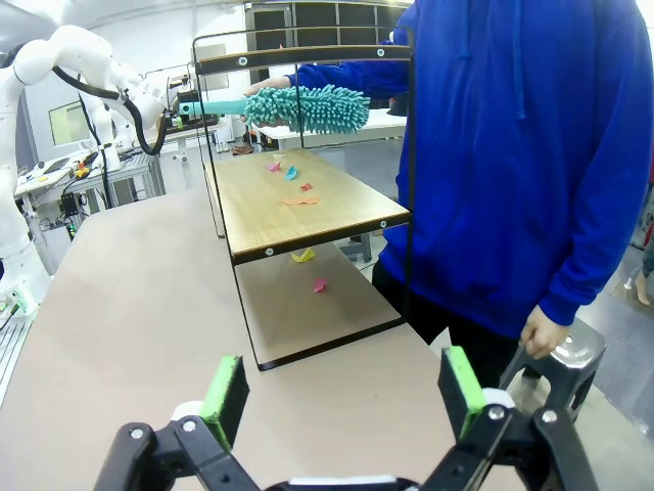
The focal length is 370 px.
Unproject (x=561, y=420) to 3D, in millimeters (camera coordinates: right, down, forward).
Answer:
(66, 47, 81)

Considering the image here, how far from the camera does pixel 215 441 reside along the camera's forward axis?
87mm

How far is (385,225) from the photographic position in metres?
0.405

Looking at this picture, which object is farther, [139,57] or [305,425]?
[139,57]

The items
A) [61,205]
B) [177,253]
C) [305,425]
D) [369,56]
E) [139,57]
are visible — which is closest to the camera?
[369,56]

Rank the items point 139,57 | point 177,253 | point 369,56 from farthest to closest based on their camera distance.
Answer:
point 139,57 > point 177,253 > point 369,56

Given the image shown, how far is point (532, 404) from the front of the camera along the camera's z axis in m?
1.146

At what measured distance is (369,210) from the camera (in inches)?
16.60

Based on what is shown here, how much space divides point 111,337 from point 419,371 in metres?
0.445

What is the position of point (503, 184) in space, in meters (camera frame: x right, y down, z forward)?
(0.232, -0.089, 0.443)

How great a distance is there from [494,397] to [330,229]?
0.966 ft

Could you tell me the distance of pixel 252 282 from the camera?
60.3cm

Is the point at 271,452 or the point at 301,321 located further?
the point at 301,321

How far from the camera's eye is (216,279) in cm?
61.8

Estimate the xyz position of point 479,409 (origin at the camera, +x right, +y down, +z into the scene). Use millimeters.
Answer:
(45, 46, 96)

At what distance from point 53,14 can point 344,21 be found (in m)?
5.656

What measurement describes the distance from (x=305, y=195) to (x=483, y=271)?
286mm

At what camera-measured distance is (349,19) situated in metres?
6.646

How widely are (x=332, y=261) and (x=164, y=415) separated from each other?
386 millimetres

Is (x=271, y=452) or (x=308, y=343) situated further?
(x=308, y=343)

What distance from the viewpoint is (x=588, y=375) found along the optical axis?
0.904 meters

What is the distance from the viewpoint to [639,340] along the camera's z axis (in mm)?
1334

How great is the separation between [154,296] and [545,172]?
0.621m
